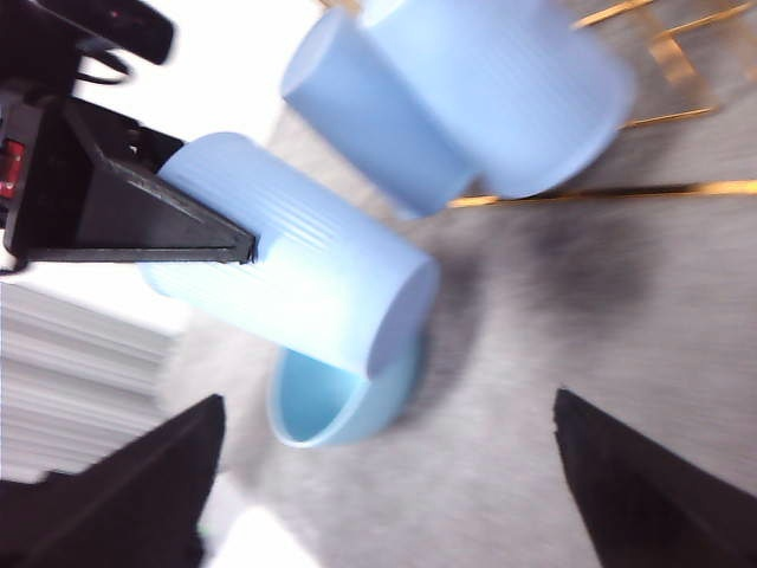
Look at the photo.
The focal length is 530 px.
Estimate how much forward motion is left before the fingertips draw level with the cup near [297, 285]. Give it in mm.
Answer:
Something like 85 millimeters.
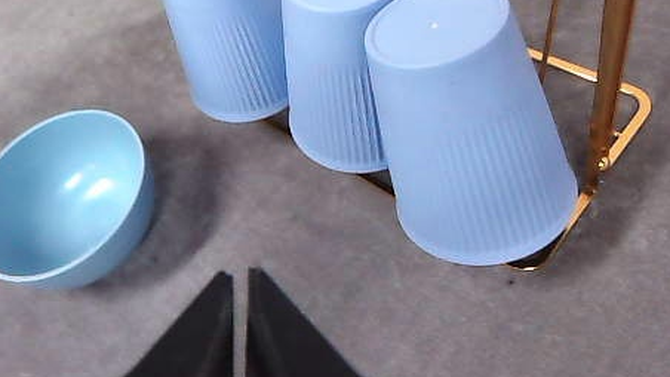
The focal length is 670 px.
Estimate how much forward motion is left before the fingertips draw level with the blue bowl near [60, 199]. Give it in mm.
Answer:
Something like 301 millimeters.
